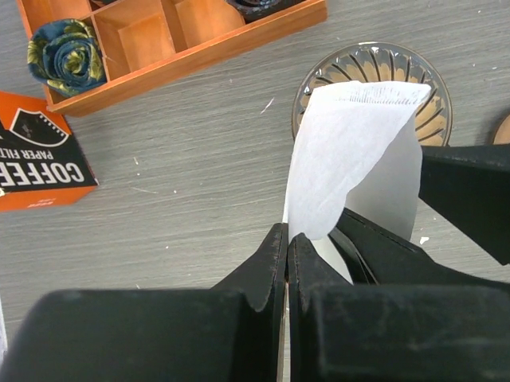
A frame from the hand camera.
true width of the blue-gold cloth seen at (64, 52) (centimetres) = 8.4
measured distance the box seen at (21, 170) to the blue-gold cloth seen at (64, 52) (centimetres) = 15.6
